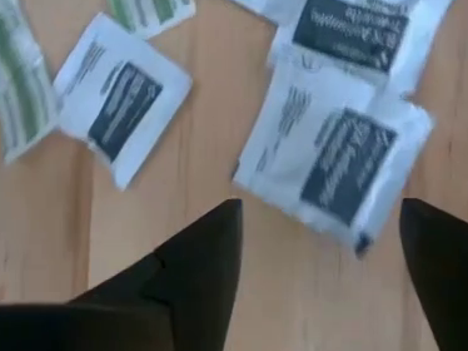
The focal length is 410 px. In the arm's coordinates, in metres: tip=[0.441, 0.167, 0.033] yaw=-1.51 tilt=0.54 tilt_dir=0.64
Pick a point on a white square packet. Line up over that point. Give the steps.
White square packet: pixel (334, 159)
Going straight down, the gripper lands at: (347, 205)
Error right in the picture ≈ -0.004 m
Error up in the picture ≈ 0.015 m
Picture right, in the arm's axes = (cos(yaw), sin(yaw)) = (cos(-1.51), sin(-1.51)) = (0.061, -0.998)
Picture up, in the arm's axes = (-sin(yaw), cos(yaw)) = (0.998, 0.061)
Move = error right × picture right + error up × picture up = -0.004 × (0.061, -0.998) + 0.015 × (0.998, 0.061) = (0.015, 0.005) m
Goal = tip + move = (0.441, 0.167) + (0.015, 0.005) = (0.456, 0.172) m
Distance to move = √(0.015² + 0.005²) = 0.016 m
Lined up to begin with (within 0.02 m)? 0.016 < 0.02, so yes
